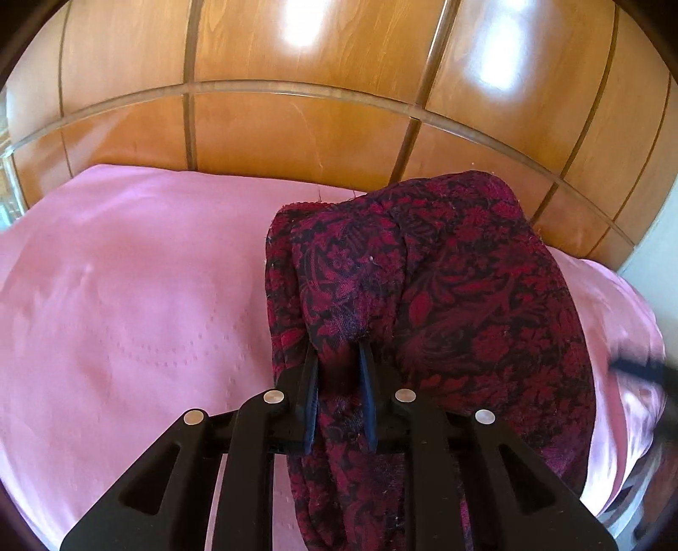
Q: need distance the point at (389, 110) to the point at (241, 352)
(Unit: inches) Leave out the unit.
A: 15.7
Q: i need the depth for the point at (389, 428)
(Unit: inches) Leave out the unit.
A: 2.7
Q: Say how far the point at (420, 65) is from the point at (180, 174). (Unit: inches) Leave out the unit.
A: 16.6
